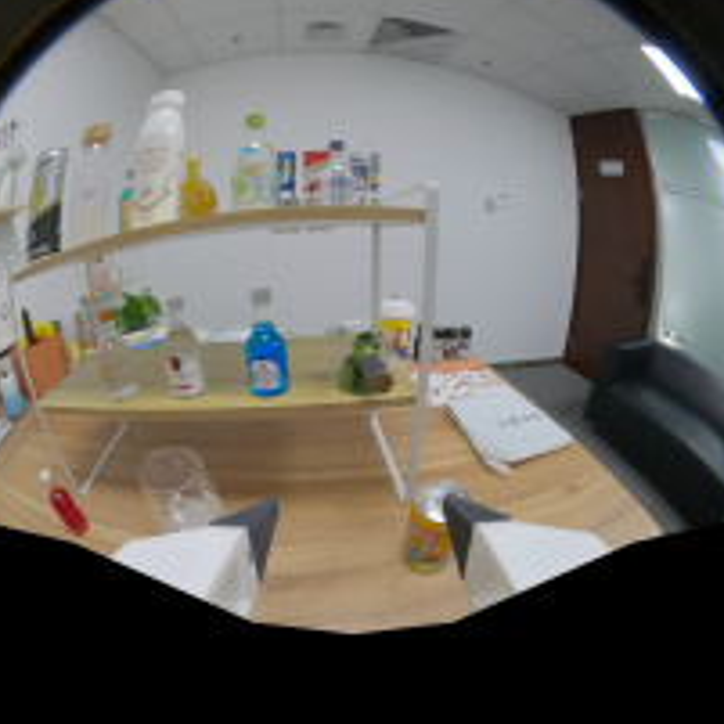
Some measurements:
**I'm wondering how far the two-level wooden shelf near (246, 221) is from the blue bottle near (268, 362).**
12.4 cm

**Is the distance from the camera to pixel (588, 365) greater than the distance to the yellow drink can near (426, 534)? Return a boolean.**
true

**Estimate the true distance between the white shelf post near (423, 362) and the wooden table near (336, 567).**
22.8 cm

